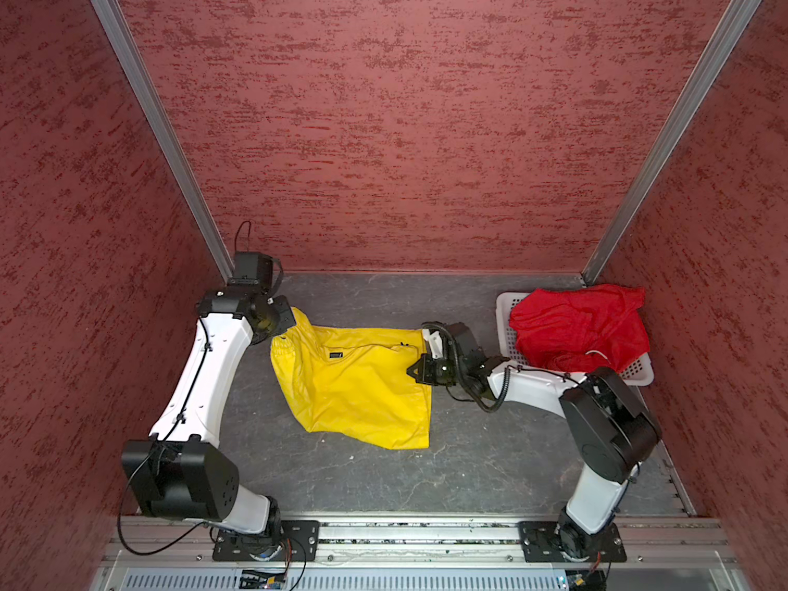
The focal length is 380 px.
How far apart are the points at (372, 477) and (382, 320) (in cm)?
44.5
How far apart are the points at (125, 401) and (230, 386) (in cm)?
44.4
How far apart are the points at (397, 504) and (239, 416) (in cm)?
43.2
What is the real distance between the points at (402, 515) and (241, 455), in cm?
38.7
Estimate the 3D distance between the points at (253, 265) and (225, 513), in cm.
35.6
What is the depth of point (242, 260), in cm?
61.6
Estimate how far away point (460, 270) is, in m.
1.269
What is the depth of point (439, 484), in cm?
82.9
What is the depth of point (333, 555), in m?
0.742
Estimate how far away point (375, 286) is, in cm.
121.4
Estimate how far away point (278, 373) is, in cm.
77.9
